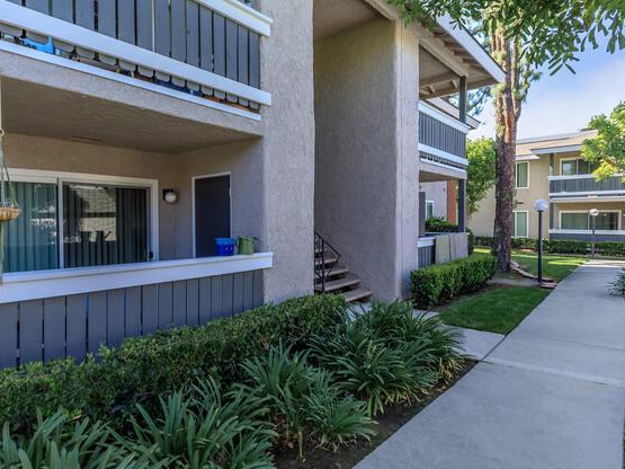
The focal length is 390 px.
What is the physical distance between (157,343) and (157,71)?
9.62 ft

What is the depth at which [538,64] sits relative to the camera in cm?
530

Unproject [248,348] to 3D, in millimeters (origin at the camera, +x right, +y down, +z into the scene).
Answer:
(-728, 1294, 4452)

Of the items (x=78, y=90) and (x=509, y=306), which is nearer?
(x=78, y=90)

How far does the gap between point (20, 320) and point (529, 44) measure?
679 cm

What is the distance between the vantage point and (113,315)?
4.12m

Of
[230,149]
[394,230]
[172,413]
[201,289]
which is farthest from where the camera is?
[394,230]

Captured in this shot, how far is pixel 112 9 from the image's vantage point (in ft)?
13.0

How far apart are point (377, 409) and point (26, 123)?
534 centimetres

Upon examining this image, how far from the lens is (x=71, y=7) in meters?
3.66

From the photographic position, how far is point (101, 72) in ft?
12.7

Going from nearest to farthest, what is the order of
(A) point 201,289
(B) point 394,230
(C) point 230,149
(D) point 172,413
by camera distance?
(D) point 172,413, (A) point 201,289, (C) point 230,149, (B) point 394,230

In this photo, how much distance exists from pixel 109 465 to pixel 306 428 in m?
1.78

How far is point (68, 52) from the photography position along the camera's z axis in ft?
12.0

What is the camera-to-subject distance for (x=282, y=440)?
3662 millimetres

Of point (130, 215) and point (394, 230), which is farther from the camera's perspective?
point (394, 230)

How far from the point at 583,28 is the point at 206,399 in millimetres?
6012

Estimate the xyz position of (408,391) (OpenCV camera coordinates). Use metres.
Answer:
(1.10, 1.81, 4.58)

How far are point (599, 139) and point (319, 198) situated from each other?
38.3 feet

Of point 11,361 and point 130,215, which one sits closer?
point 11,361

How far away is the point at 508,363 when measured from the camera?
572cm

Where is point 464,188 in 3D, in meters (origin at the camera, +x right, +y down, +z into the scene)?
(4.63, -1.39, 12.15)

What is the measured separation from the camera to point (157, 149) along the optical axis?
657 centimetres
